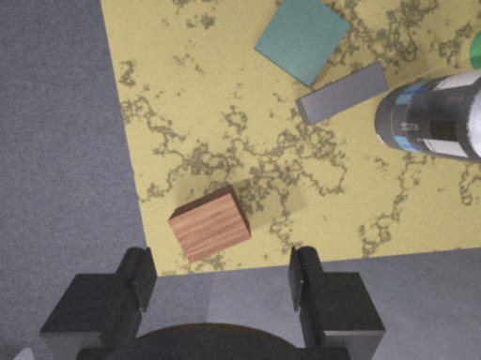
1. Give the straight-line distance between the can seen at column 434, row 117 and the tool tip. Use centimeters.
Approximately 17.9 cm
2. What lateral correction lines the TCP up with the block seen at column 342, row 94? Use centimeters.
Right 10.4 cm
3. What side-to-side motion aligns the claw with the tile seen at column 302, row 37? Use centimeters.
Right 6.9 cm
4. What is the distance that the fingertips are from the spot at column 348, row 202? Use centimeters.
Approximately 20.4 cm
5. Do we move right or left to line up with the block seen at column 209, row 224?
Left
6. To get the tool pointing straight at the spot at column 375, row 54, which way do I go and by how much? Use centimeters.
Right 14.4 cm; up 7.9 cm
